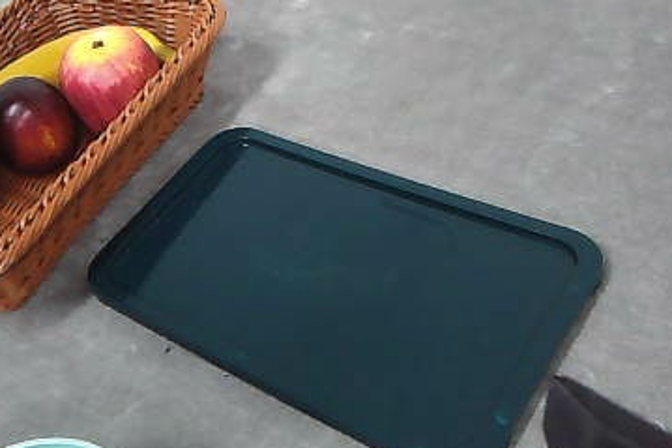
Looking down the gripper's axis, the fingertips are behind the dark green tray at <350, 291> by 32cm.
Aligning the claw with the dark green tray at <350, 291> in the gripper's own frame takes 7cm right and 15cm down.
